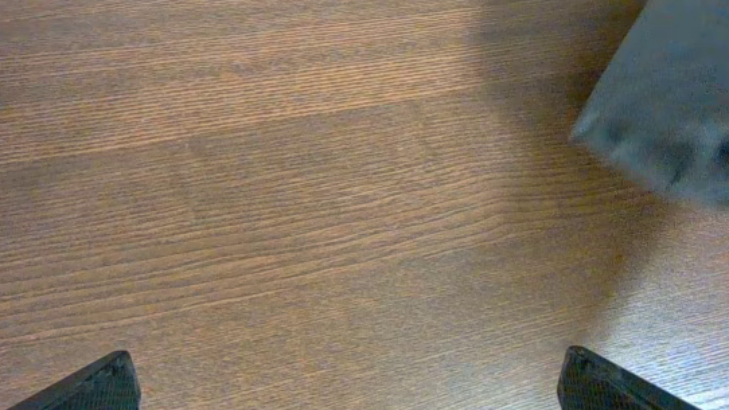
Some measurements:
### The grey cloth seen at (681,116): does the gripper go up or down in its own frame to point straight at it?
up

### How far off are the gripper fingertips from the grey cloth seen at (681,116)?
23.3 centimetres

